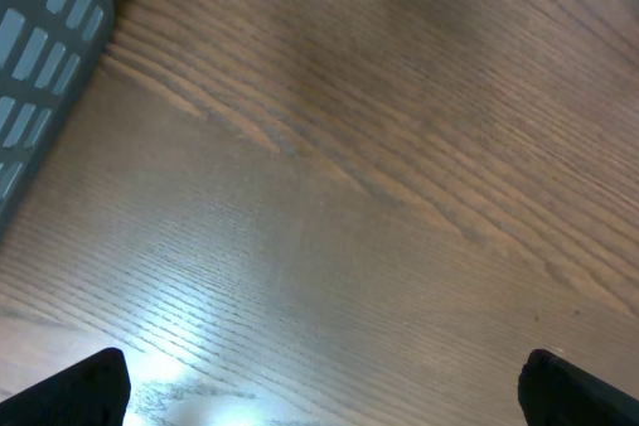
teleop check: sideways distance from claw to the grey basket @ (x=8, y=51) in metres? left 0.140 meters
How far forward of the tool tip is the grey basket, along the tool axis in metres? 0.126 meters
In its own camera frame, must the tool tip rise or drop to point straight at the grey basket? up
